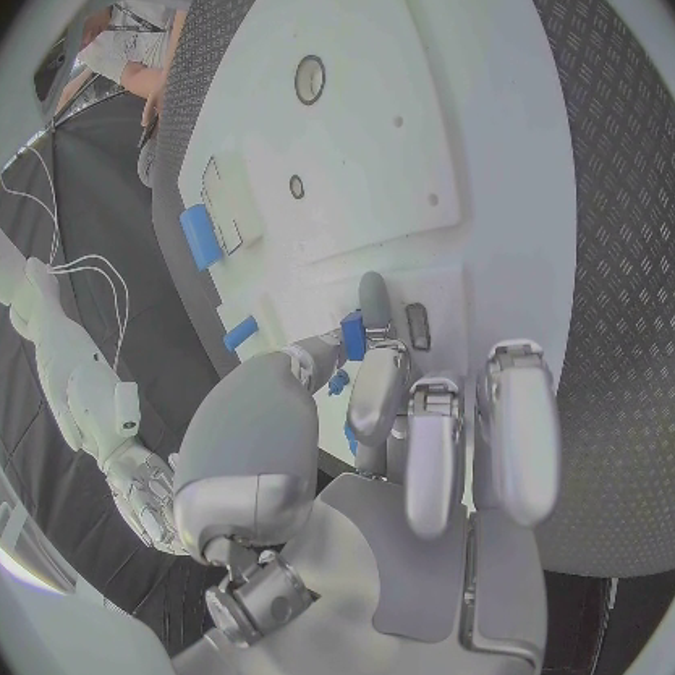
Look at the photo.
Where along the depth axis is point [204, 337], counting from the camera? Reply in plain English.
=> Looking through the camera, point [204, 337] is about 0.500 m away.
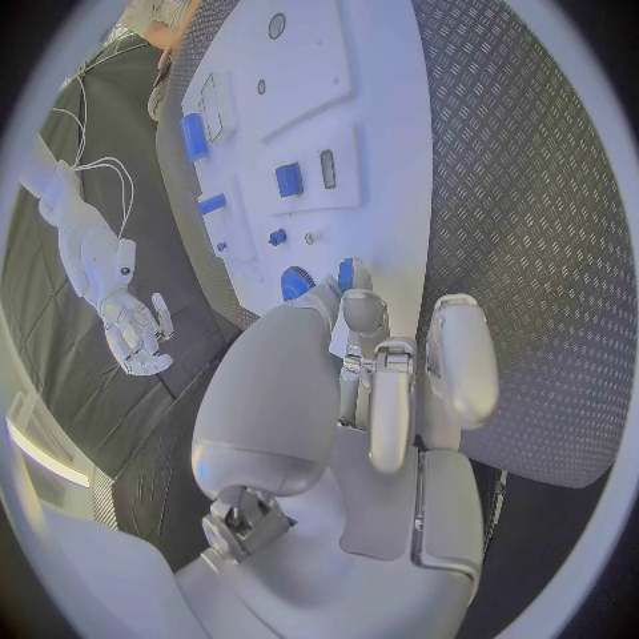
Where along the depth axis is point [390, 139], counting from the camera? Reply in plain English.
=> Looking through the camera, point [390, 139] is about 0.091 m away.
